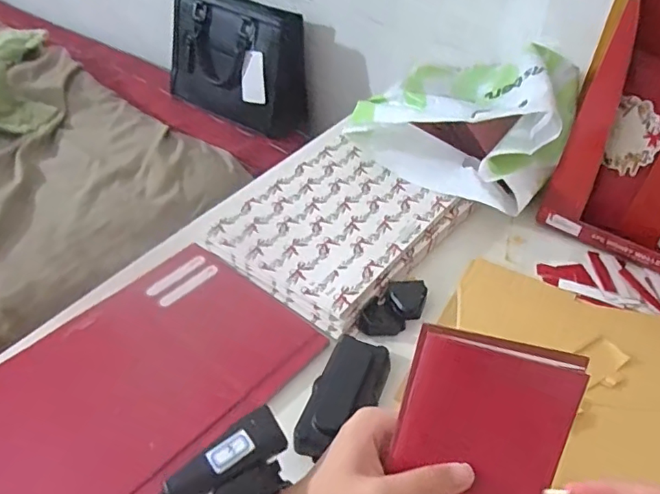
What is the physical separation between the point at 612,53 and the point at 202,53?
0.740 metres

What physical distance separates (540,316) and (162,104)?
2.793 ft

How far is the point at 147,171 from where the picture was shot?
0.830m

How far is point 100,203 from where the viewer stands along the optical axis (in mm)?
768

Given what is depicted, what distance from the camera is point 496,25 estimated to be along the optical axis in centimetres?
75.0

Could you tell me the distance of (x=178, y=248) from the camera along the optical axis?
55.5 centimetres

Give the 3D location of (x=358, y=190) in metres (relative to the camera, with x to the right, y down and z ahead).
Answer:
(0.033, -0.061, 0.581)

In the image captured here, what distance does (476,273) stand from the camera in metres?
0.518

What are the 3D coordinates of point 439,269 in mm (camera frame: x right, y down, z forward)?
(111, 24, 519)

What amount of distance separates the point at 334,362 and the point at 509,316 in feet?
0.564

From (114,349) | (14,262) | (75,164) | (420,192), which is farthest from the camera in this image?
(75,164)

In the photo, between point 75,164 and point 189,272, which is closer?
point 189,272

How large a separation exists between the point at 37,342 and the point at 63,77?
30.37 inches

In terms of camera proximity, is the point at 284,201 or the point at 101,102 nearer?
the point at 284,201

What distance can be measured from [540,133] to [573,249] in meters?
0.129

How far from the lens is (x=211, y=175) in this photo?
84.8 centimetres

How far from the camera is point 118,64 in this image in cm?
113.0

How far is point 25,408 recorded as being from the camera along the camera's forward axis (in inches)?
16.54

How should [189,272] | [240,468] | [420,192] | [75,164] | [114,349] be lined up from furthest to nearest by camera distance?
[75,164], [420,192], [189,272], [114,349], [240,468]

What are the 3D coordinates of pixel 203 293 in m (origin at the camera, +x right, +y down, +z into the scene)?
(-0.121, 0.046, 0.505)

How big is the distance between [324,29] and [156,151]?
34.5 centimetres

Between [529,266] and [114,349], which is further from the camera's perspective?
[529,266]

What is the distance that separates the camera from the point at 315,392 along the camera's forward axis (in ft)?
1.340
